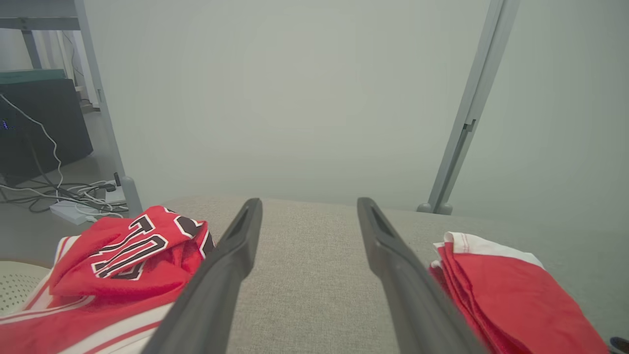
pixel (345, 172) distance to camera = 72.0 cm
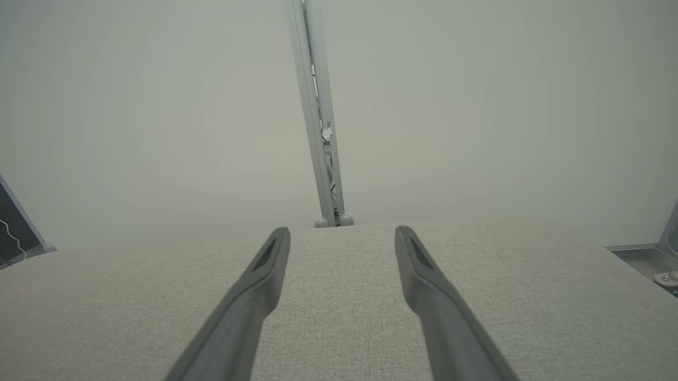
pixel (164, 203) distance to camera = 76.7 cm
